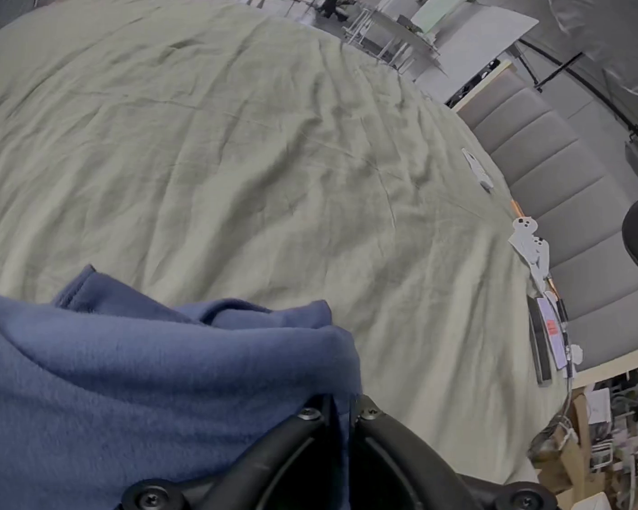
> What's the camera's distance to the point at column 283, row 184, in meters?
In this image, the depth of the point at column 283, row 184 is roughly 0.197 meters.
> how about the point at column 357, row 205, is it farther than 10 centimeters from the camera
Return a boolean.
true
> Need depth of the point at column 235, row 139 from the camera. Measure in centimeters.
Along the camera's viewing axis, the point at column 235, row 139 is 19.7 centimeters out.
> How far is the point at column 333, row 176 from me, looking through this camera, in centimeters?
The distance from the camera to the point at column 333, row 176 is 23.4 centimeters.
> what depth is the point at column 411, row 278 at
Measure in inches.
Seen from the camera, the point at column 411, row 278 lies at a depth of 8.6 inches.
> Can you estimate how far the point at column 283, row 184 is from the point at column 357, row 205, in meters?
The point at column 283, row 184 lies at a distance from the point at column 357, row 205 of about 0.071 meters.
